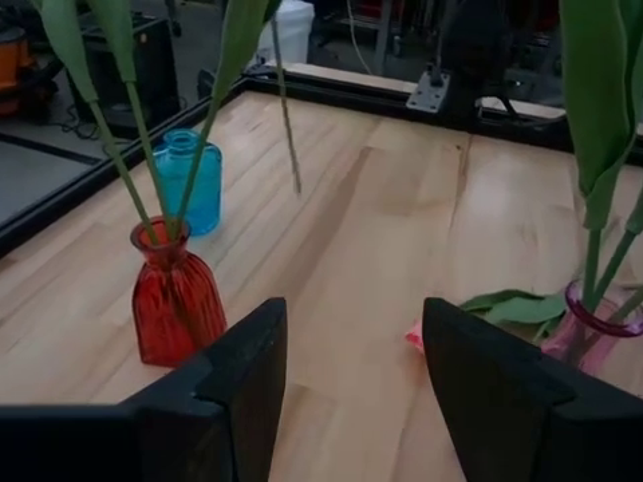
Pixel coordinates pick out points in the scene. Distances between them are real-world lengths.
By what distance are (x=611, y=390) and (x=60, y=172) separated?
2350mm

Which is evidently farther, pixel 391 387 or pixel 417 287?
pixel 417 287

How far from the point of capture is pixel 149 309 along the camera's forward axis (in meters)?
0.293

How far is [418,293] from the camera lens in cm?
40.0

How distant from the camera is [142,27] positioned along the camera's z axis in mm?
2179

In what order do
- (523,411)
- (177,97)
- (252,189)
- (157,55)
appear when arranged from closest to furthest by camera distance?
(523,411) < (252,189) < (157,55) < (177,97)

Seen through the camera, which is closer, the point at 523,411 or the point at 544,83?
the point at 523,411

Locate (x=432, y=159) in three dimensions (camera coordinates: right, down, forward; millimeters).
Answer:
(153, -113, 605)

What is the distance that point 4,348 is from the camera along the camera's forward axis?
329mm

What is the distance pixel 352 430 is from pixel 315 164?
0.367 meters

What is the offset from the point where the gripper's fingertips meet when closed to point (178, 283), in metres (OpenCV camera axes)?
(-0.106, 0.008, 0.182)

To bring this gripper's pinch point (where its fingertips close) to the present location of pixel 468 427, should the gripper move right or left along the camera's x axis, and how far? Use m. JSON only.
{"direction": "right", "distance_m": 0.018}

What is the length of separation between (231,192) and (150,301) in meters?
0.246

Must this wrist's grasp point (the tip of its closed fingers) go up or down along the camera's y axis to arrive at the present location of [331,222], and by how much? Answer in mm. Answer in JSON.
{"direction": "up", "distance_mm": 40}

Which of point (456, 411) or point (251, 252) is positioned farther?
point (251, 252)

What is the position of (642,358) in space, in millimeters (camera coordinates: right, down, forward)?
(265, 97, 356)

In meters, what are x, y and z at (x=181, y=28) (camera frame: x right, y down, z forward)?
(-1.205, -1.828, 3.720)

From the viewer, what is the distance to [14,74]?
2.271 metres

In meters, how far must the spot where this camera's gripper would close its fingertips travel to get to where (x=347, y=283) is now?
0.298

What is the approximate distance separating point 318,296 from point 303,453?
0.141 m

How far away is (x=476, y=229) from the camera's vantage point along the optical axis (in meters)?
0.483

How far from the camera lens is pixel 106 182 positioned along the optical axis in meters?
0.507

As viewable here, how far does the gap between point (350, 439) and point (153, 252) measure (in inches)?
7.07

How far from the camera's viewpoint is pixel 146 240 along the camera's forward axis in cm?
27.8

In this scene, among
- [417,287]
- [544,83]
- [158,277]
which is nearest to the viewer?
[158,277]

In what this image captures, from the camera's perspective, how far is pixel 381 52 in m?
3.022

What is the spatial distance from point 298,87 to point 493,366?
2.429ft
